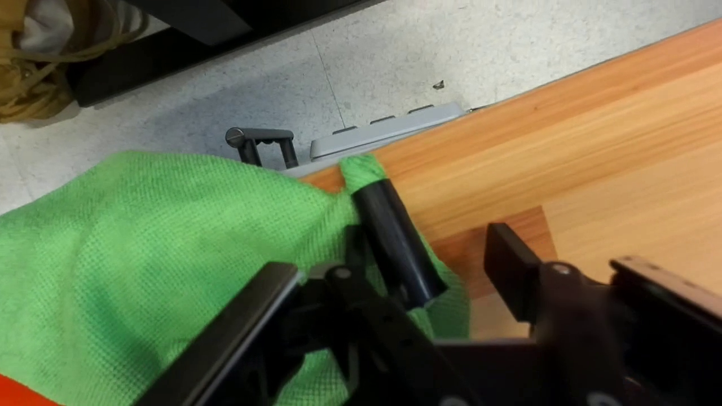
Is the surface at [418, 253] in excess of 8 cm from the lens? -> Yes.
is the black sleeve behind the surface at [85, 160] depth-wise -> No.
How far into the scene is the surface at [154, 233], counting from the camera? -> About 18.0 cm.
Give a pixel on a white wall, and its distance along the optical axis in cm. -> I can't find the white wall in this picture.
